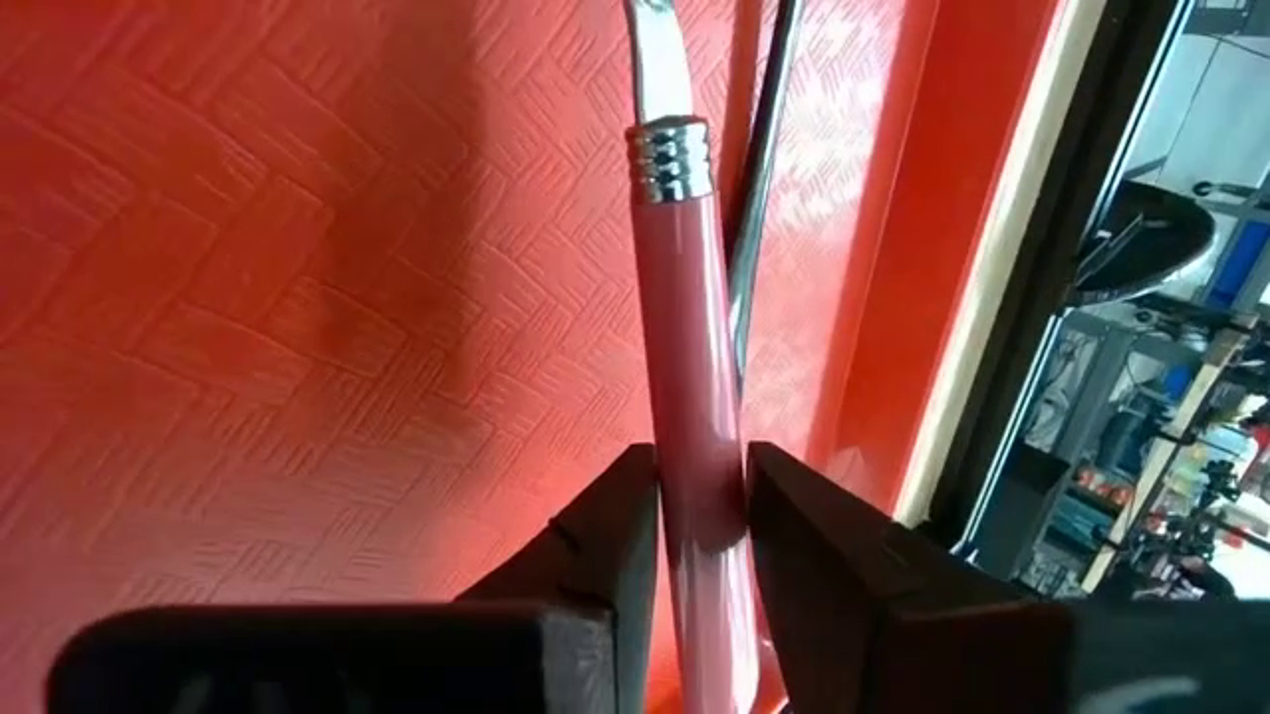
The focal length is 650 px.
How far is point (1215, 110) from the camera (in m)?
2.798
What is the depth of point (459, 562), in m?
0.116
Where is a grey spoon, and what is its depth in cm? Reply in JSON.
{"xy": [764, 119], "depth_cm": 11.5}
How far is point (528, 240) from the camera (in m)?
0.100
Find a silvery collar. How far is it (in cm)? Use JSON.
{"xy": [667, 161], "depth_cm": 8.1}
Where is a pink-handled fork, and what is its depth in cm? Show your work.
Pixel: (675, 298)
Edges: (648, 360), (733, 352)
Span in the image = √((733 − 648)² + (360 − 352)²) = 85 px
Physical span ≈ 1.2 cm
Distance from the camera = focal length × physical span / span in the image = 650 × 1.2 / 85 = 9.2 cm
